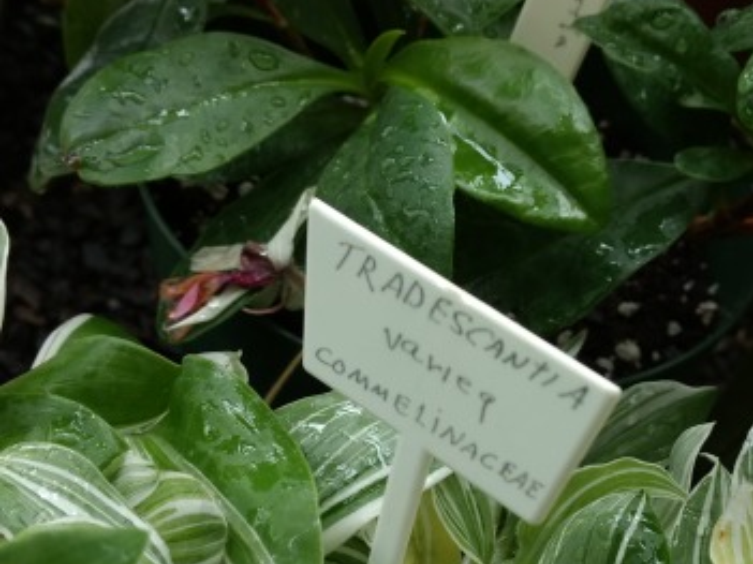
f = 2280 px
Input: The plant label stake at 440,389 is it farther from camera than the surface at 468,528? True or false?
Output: false
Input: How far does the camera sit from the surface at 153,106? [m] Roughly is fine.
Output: 0.54 m
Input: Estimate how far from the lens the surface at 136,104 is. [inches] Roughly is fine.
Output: 21 in
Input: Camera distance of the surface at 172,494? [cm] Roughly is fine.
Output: 47 cm
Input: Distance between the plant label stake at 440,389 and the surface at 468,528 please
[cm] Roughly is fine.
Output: 9 cm
